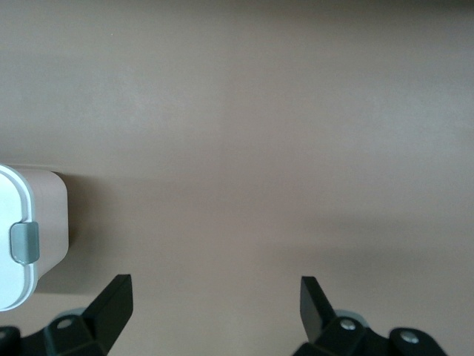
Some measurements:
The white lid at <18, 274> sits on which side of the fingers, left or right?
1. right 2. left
2. left
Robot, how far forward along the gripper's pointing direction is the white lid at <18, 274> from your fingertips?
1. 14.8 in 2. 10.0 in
2. 10.0 in
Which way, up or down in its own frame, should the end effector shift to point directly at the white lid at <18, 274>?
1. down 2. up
1. down
